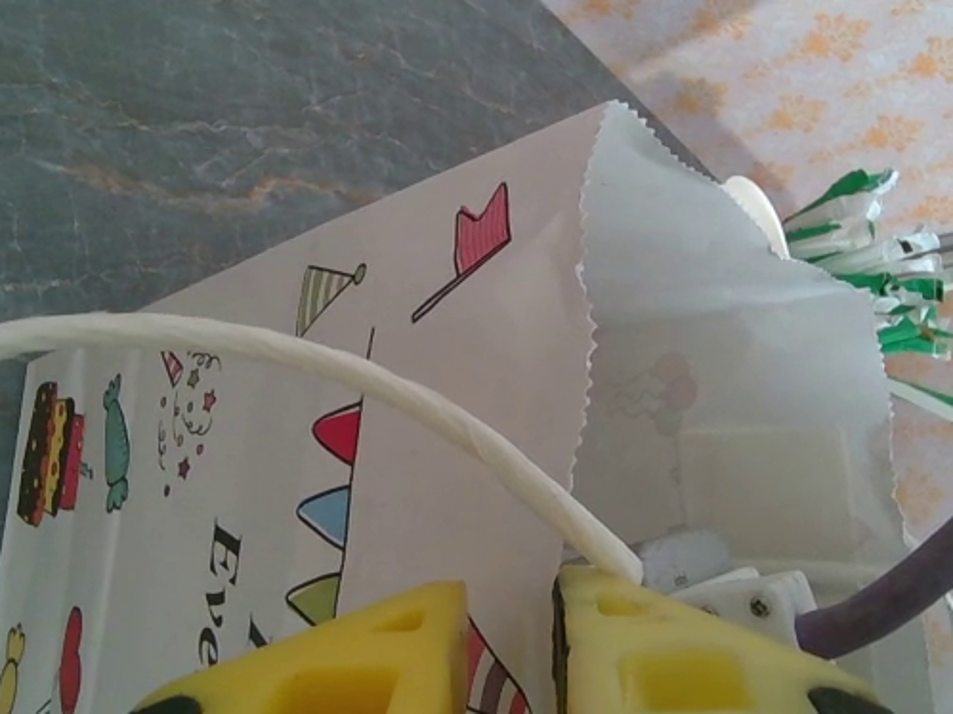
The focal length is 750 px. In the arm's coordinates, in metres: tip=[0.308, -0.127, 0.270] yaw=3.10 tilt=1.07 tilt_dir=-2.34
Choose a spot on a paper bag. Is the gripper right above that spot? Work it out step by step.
Paper bag: at (209, 504)
Going straight down, the gripper lands at: (345, 595)
Gap right in the picture ≈ 0.003 m
Gap up in the picture ≈ 0.016 m
Picture right, in the arm's axes = (cos(yaw), sin(yaw)) = (cos(3.10), sin(3.10)) = (-0.999, 0.042)
Picture up, in the arm's axes = (-sin(yaw), cos(yaw)) = (-0.042, -0.999)
Move = gap right × picture right + gap up × picture up = 0.003 × (-0.999, 0.042) + 0.016 × (-0.042, -0.999) = (-0.004, -0.016) m
New position = tip + move = (0.308, -0.127) + (-0.004, -0.016) = (0.304, -0.143) m
Length of the move = √((-0.004)² + (-0.016)²) = 0.016 m
Lined up (within 0.02 m)? 0.016 < 0.02, so yes
